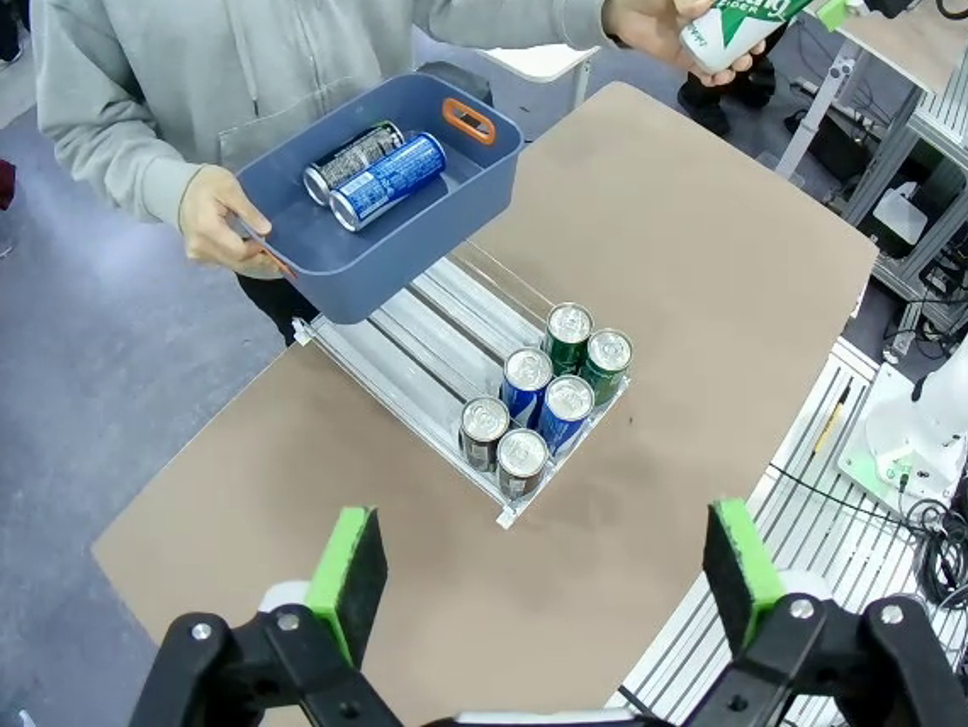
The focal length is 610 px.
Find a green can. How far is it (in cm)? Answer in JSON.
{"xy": [608, 345], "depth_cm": 66.9}
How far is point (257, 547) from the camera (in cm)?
64.2
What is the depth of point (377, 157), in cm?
64.6
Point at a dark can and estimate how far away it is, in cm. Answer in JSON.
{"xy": [382, 140], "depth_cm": 65.0}
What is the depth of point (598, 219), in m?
0.940
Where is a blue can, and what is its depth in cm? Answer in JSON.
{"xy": [401, 174], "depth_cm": 62.9}
